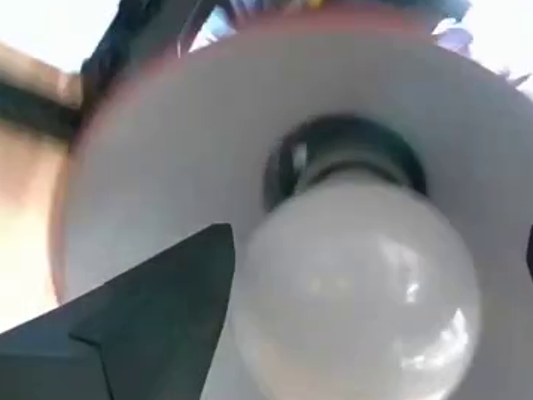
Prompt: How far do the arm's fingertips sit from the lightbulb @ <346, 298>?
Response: Estimated at 2 cm.

